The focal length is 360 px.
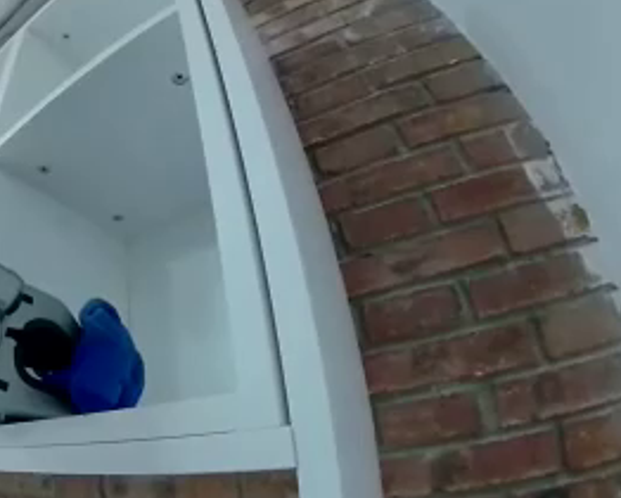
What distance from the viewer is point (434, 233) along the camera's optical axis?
0.46 m

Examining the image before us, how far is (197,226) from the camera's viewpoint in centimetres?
47.5

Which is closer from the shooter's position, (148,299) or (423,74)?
(148,299)

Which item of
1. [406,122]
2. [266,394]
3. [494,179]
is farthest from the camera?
[406,122]

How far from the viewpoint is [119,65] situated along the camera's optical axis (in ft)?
0.92

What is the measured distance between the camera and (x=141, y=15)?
50.1 cm

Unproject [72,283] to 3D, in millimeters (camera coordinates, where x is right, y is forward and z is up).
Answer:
(-275, 360, -30)

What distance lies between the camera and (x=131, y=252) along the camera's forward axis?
490mm

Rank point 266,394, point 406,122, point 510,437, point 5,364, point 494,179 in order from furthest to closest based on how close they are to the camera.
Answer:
1. point 406,122
2. point 494,179
3. point 510,437
4. point 5,364
5. point 266,394

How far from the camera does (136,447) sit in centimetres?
12.6

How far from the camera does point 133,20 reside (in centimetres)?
50.3

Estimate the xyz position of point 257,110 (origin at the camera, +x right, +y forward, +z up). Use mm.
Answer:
(-24, 188, 72)

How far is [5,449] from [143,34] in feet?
1.08

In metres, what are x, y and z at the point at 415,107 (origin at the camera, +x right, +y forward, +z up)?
(0.154, 0.541, 0.201)

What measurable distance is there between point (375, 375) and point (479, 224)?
21.9 centimetres

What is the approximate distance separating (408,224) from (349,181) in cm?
9.9

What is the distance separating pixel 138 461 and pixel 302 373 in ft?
0.27

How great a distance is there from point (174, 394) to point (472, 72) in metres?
0.62

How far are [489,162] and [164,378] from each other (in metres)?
0.50

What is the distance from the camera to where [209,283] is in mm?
439

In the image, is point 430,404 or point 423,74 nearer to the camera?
point 430,404

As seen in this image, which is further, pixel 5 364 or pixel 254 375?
pixel 5 364

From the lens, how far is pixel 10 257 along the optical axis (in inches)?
11.12
